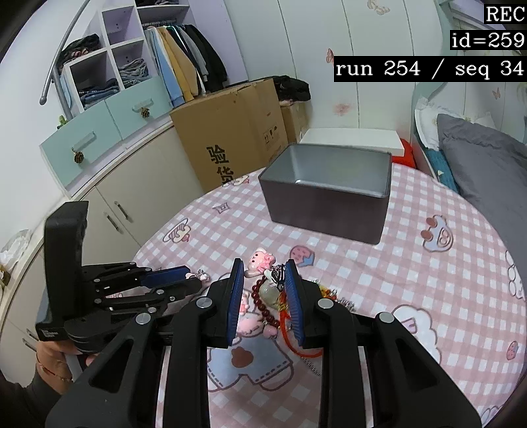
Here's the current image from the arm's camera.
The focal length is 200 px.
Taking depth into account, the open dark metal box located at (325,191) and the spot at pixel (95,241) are 892 mm apart.
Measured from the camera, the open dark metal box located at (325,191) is 187 mm away.
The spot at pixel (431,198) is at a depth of 217 mm.
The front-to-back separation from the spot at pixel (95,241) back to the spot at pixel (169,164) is 305 mm.
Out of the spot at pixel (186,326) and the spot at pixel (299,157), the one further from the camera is the spot at pixel (299,157).
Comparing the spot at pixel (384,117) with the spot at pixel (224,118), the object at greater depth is the spot at pixel (384,117).
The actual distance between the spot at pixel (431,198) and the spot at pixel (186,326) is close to 319 mm.
